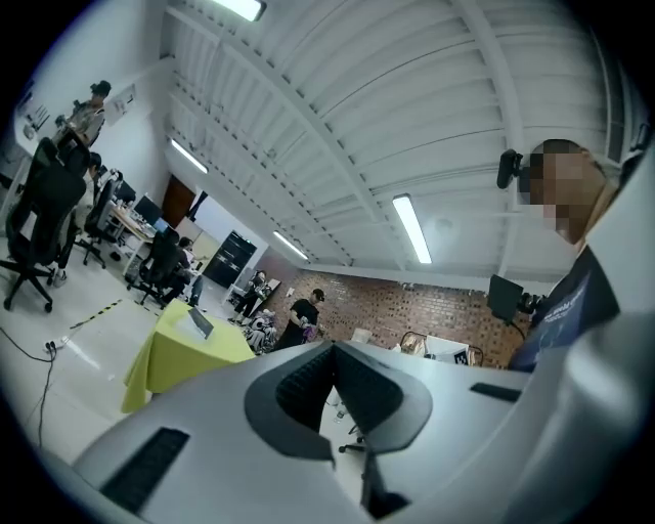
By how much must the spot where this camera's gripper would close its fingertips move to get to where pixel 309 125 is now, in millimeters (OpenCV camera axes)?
(-238, -1539, 1208)

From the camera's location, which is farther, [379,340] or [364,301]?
[364,301]

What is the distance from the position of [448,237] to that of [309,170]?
2.370 metres

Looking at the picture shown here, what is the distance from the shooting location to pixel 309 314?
225.3 centimetres

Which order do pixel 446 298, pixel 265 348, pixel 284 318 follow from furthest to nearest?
1. pixel 284 318
2. pixel 265 348
3. pixel 446 298

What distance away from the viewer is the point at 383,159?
5.082ft

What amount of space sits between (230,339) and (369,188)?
2299mm

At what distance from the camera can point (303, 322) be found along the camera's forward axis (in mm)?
2035

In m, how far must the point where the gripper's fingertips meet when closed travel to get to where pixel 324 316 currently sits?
3.646

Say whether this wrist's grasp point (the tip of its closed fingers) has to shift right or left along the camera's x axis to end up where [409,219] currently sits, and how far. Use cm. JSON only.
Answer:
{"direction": "right", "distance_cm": 86.8}

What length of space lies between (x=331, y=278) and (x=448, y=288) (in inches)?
110.75

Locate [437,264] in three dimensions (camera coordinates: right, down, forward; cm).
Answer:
(202.3, 0.8, 261.2)

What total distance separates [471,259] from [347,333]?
2.631 m

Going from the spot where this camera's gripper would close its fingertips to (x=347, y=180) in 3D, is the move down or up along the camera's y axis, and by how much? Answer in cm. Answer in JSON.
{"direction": "up", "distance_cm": 109.1}

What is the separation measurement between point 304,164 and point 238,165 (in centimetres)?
176.4

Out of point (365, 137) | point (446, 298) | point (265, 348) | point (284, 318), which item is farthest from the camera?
point (284, 318)

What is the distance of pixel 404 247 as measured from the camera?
8.831 feet

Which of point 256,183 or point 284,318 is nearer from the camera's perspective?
point 256,183

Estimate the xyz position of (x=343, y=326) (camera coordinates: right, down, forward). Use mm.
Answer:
(254, 1309, 3078)

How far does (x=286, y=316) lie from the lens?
442.4 cm

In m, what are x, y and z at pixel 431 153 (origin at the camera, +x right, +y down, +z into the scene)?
(1.028, -1.144, 1.221)

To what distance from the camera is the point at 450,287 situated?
2182mm

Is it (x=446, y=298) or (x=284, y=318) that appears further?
(x=284, y=318)

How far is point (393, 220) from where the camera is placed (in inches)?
90.42

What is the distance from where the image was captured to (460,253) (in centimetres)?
210.8

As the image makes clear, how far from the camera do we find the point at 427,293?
2.407 meters

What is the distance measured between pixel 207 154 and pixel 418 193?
4.526 meters
